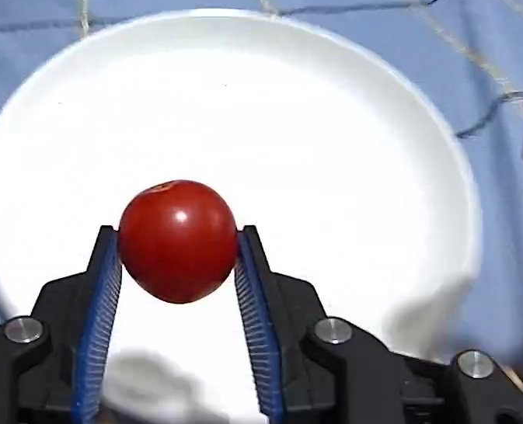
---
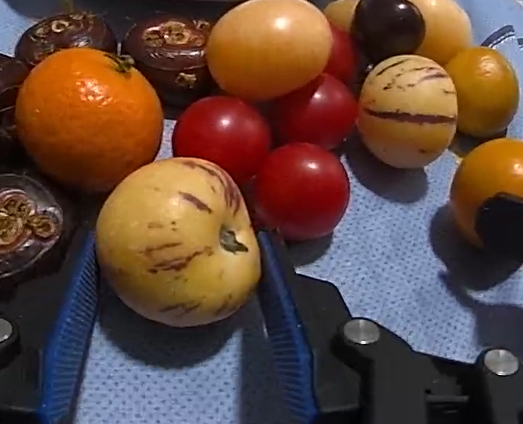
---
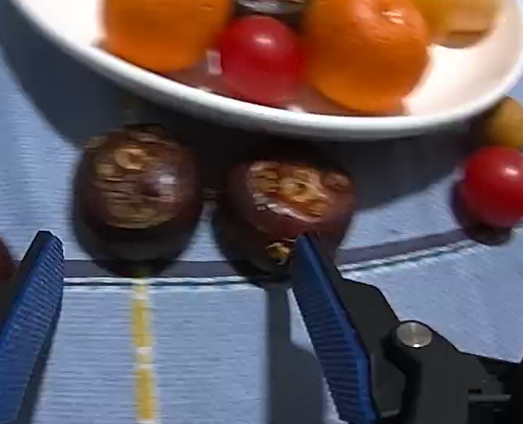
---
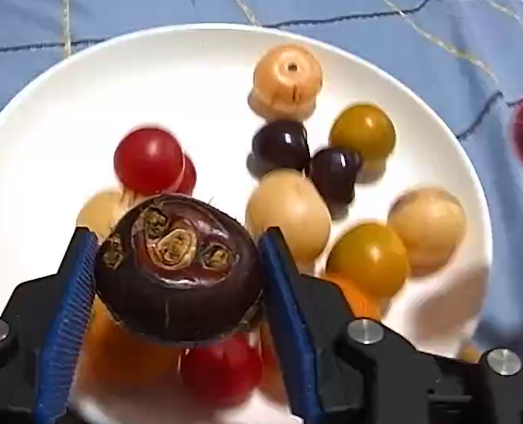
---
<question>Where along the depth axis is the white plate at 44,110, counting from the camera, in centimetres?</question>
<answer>23.8 cm</answer>
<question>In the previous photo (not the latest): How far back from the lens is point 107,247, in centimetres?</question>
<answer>12.8 cm</answer>
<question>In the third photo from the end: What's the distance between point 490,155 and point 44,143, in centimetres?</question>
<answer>13.3 cm</answer>
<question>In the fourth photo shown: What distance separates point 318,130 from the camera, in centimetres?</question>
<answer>28.8 cm</answer>
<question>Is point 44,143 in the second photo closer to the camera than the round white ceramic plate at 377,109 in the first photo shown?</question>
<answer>Yes</answer>
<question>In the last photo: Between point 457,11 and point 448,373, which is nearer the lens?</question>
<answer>Point 448,373</answer>
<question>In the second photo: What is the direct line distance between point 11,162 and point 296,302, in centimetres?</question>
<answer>9.0 cm</answer>
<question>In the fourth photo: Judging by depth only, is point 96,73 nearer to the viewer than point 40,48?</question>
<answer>Yes</answer>
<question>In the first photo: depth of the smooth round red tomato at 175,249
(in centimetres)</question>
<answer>10.8 cm</answer>
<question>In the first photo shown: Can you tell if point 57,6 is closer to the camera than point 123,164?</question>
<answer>No</answer>
